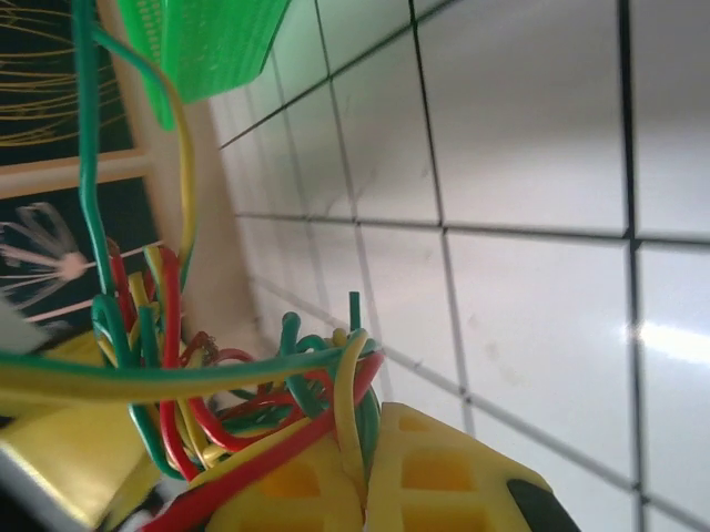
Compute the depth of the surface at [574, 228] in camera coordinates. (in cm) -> 16.2 cm
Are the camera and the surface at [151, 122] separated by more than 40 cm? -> yes
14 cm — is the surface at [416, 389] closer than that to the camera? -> no
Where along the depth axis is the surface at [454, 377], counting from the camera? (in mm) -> 260 mm
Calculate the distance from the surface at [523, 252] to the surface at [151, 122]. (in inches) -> 26.4 in
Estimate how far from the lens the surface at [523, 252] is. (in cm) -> 18.7 cm
